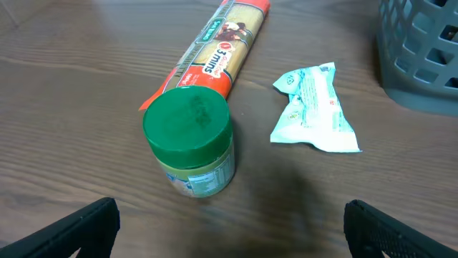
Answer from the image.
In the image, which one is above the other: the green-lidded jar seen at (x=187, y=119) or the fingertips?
the green-lidded jar seen at (x=187, y=119)
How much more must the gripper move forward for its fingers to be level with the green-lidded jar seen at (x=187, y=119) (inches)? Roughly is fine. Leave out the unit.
3
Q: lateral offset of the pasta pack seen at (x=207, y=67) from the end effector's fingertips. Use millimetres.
left by 27
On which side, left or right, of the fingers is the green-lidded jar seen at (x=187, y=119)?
left
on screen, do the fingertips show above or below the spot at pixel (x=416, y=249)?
above
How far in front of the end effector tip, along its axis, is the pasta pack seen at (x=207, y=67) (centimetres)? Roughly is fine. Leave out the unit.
22
